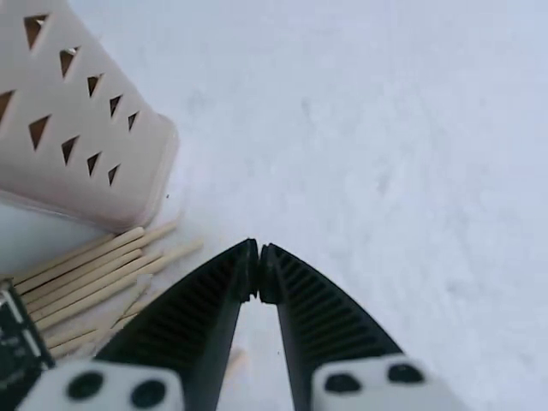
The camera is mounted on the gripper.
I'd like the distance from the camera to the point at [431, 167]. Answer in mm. 210mm
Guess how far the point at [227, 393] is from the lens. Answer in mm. 192mm
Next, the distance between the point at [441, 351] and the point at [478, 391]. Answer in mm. 23mm
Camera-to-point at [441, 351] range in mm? 187mm
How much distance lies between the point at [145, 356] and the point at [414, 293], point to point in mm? 148mm
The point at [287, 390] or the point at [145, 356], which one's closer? The point at [145, 356]
